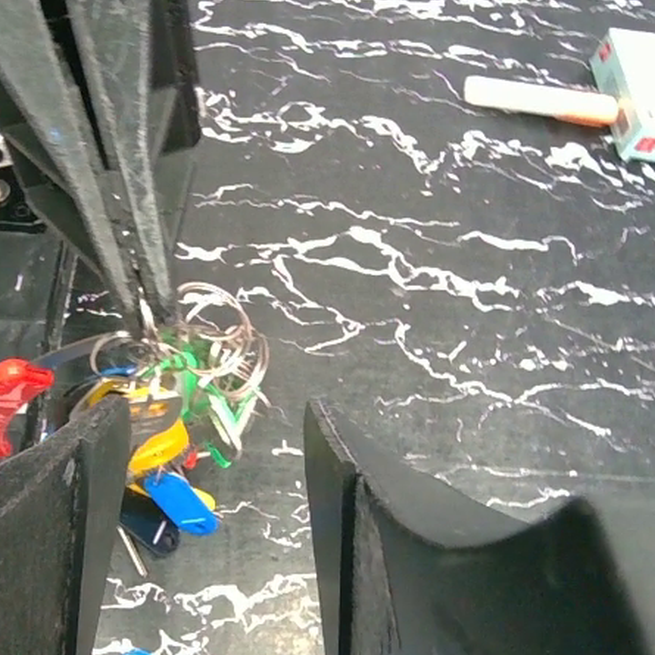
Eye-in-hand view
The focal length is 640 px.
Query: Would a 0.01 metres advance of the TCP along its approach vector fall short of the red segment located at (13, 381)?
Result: Yes.
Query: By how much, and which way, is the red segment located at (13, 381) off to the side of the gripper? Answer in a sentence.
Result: The lateral shift required before the jaws line up with the red segment located at (13, 381) is 0.06 metres left.
